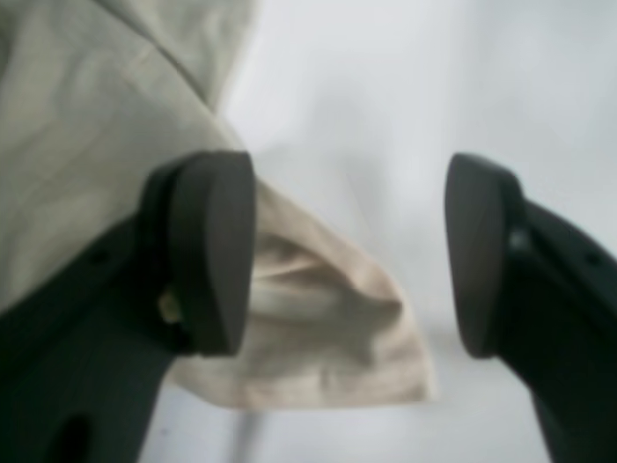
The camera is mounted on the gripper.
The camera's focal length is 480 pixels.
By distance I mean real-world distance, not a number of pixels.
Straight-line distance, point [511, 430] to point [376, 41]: 0.15m.
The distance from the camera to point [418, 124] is 0.17m.
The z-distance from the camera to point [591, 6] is 0.15m.
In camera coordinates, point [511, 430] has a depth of 0.17m.
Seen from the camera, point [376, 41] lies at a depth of 0.17m.
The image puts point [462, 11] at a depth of 0.16m.
